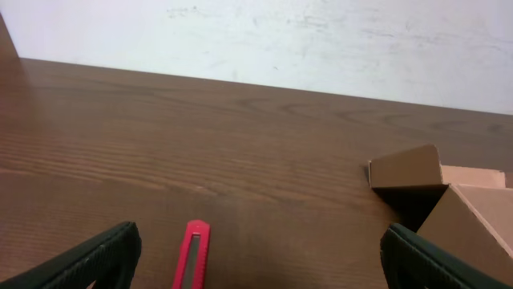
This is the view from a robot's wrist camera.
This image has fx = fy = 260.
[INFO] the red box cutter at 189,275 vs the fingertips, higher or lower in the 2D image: Lower.
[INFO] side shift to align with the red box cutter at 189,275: Left by 6.0 cm.
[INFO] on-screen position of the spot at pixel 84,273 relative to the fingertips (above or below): Below.
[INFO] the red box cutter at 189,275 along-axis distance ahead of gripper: 8.3 cm.
